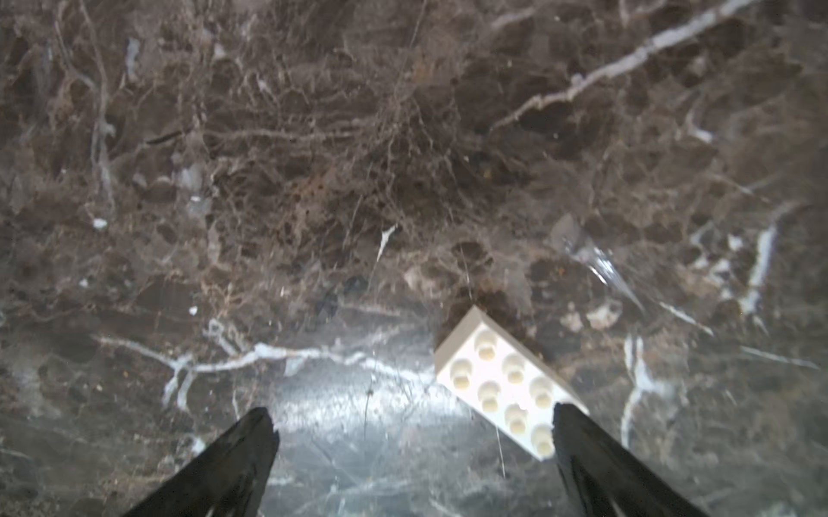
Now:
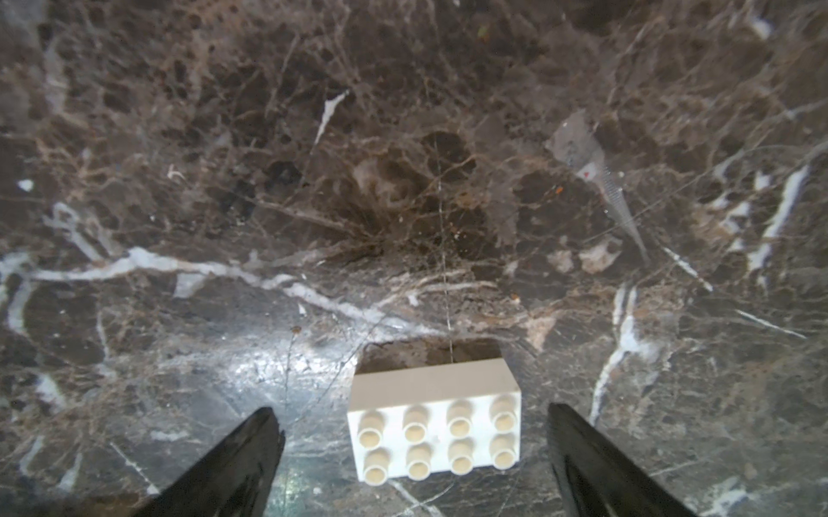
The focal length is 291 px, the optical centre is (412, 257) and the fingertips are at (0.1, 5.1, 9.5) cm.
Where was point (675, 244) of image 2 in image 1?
[668, 300]
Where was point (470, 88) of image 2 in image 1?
[483, 210]
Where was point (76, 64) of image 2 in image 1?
[226, 234]
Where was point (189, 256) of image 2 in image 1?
[294, 346]
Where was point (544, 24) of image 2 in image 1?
[531, 161]
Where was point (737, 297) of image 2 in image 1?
[738, 337]
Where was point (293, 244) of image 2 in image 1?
[365, 330]
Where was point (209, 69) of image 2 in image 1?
[306, 224]
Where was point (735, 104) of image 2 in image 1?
[696, 189]
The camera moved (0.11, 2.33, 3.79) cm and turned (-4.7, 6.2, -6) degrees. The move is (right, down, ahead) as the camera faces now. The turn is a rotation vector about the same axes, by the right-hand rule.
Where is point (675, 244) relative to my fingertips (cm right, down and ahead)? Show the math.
Match in image 1: (668, 300)
Lens distortion: small
With the camera's turn undone = (668, 300) rotated by (4.7, -6.2, 6) degrees = (610, 296)
Parallax in x = 610 - 675 = -65 px
Pixels from centre = 610 - 412 = 198 px
Depth = (focal length * move right - pixels from centre * move ahead) / parallax = (291 * 0.11 - 198 * 3.79) / (-65) = (32.01 - 750.42) / (-65) = -718.41 / (-65) = 11.1 cm
Right of the camera = (x - centre x) * depth / focal length = (675 - 412) * 11.1 / 291 = 10.0 cm
Down from the camera = (y - centre y) * depth / focal length = (244 - 257) * 11.1 / 291 = -0.5 cm
From the fingertips = (right, down, depth) - fingertips = (10.0, -0.5, 11.1) - (0.1, 5.1, 9.5) = (9.9, -5.6, 1.6) cm
Is that point where the fingertips would close? no
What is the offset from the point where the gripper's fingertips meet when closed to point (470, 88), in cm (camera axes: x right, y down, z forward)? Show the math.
Match in image 1: (483, 210)
Lens distortion: small
With the camera's turn undone = (483, 210) rotated by (4.7, -6.2, 6) degrees = (457, 192)
Parallax in y = 192 - 88 = 104 px
Pixels from centre = 192 - 257 = -65 px
Depth = (focal length * move down - pixels from centre * move ahead) / parallax = (291 * 2.33 - (-65) * 3.79) / 104 = (678.03 - (-246.35)) / 104 = 924.38 / 104 = 8.9 cm
Right of the camera ≈ 1.8 cm
Down from the camera ≈ -4.8 cm
From the fingertips = (right, down, depth) - fingertips = (1.8, -4.8, 8.9) - (0.1, 5.1, 9.5) = (1.7, -9.9, -0.6) cm
Is that point where the fingertips would close? no
